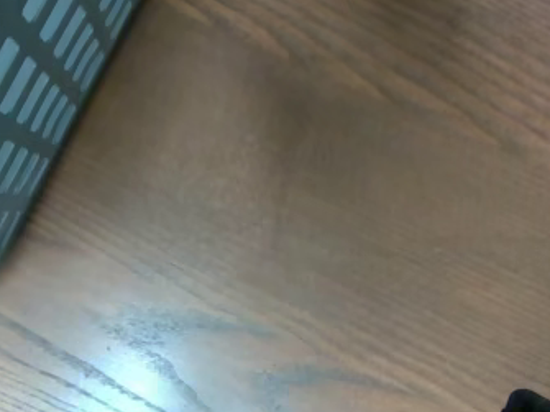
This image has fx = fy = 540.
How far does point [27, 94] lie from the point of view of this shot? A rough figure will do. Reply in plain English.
I'd estimate 10 inches.
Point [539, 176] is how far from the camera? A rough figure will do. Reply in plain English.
Roughly 15 inches from the viewpoint.
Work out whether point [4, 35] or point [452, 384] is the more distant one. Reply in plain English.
I think point [452, 384].
